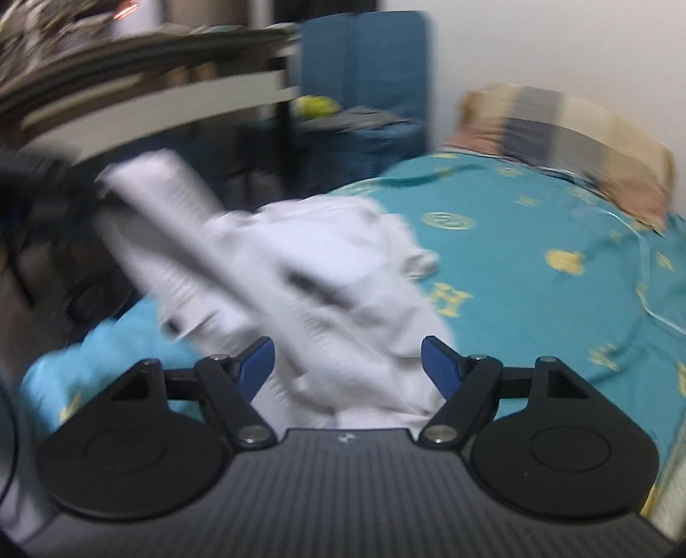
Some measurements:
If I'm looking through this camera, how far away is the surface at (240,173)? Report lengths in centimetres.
158.3 centimetres

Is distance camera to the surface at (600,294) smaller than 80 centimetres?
yes

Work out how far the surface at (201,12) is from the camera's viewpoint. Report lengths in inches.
50.2 inches

